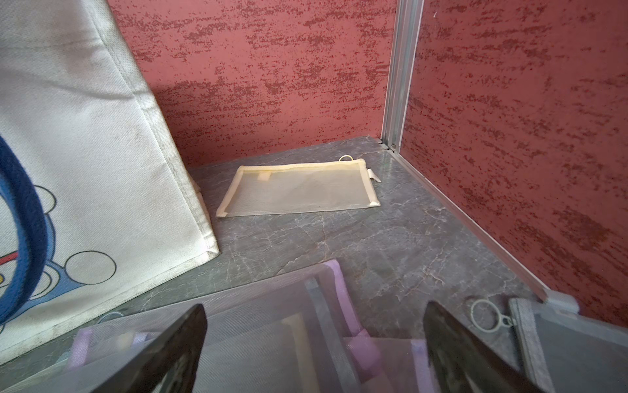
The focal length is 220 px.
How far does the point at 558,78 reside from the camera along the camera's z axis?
0.217 metres

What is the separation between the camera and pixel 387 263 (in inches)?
9.47

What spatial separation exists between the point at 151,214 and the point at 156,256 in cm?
5.1

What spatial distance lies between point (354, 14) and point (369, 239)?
361 mm

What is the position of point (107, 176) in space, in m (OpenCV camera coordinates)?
(-0.166, -0.012, 0.180)

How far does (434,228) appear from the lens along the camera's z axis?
27.3 centimetres

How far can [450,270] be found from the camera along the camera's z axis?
0.749 feet

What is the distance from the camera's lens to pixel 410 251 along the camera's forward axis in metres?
0.250

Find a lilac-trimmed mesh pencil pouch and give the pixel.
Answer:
[271,306]

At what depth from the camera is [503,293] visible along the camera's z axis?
0.677 feet

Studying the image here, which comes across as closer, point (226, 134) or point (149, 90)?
point (149, 90)

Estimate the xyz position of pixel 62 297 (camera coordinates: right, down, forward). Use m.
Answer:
(-0.229, 0.091, 0.203)

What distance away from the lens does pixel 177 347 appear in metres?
0.077

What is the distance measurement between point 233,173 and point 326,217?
206 mm

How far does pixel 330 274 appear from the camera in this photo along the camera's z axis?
0.235m

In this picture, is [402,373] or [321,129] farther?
[321,129]

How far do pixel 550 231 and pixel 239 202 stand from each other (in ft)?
1.267

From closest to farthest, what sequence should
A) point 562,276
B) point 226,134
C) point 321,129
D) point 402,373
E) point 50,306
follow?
1. point 402,373
2. point 50,306
3. point 562,276
4. point 226,134
5. point 321,129
